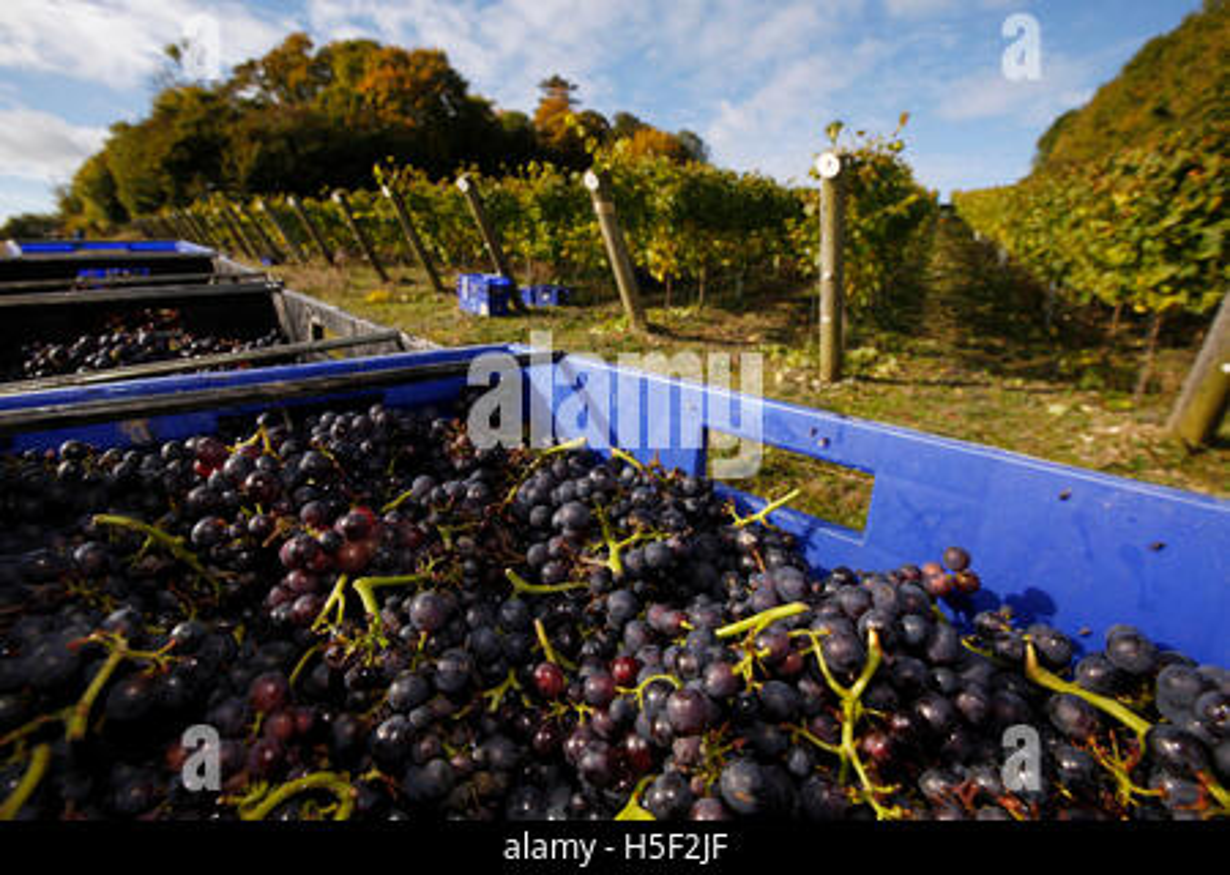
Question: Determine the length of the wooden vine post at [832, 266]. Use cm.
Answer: 160

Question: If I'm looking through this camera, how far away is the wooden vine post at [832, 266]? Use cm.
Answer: 474

